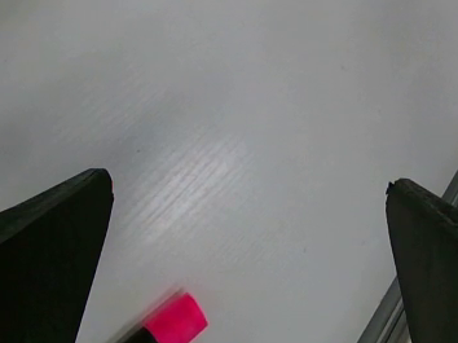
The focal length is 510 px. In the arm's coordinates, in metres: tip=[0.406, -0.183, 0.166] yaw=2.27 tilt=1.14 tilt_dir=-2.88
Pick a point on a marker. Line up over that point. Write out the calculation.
Marker: at (179, 321)
Where the gripper would land: (57, 177)
Gap right in the picture ~ 0.070 m
Gap up in the picture ~ -0.083 m
Picture right, in the arm's axes = (cos(yaw), sin(yaw)) = (cos(2.27), sin(2.27)) = (-0.644, 0.765)
Picture up, in the arm's axes = (-sin(yaw), cos(yaw)) = (-0.765, -0.644)
Move = gap right * picture right + gap up * picture up = 0.070 * (-0.644, 0.765) + (-0.083) * (-0.765, -0.644) = (0.018, 0.107) m
New position = tip + move = (0.406, -0.183) + (0.018, 0.107) = (0.424, -0.076) m
Distance to move = sqrt(0.018**2 + 0.107**2) = 0.109 m
Lined up to begin with (within 0.02 m)? 0.109 >= 0.02, so no
